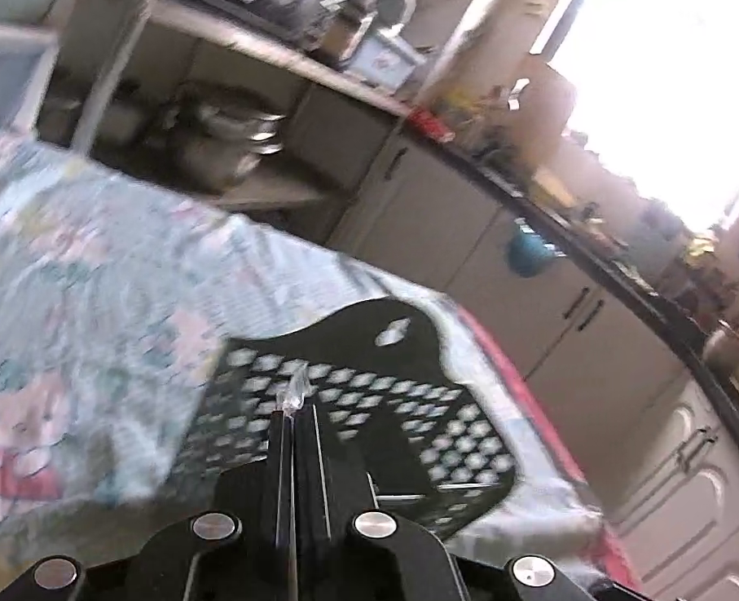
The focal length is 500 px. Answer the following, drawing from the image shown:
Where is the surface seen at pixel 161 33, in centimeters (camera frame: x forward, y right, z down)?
(99.6, -46.5, -63.9)

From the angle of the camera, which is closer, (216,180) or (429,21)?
(216,180)

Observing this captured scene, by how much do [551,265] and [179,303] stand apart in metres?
1.352

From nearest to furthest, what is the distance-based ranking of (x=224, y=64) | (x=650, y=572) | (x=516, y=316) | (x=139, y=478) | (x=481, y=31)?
(x=139, y=478) < (x=650, y=572) < (x=224, y=64) < (x=516, y=316) < (x=481, y=31)

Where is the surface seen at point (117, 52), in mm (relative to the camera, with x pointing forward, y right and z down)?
(554, -323, -339)

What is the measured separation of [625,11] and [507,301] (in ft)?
5.058

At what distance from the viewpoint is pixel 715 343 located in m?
1.427

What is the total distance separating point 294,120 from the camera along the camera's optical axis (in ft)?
5.671

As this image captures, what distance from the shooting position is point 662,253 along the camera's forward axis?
185.2 centimetres

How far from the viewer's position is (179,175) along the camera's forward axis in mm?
981

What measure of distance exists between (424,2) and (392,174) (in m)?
0.752

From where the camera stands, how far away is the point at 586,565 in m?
0.444

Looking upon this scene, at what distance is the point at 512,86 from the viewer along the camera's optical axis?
1700mm

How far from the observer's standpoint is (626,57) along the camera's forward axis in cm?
186.6

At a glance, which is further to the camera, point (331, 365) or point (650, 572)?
point (650, 572)

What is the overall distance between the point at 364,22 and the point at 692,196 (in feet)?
5.408

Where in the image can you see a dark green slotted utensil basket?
(367, 435)

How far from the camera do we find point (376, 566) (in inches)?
2.83
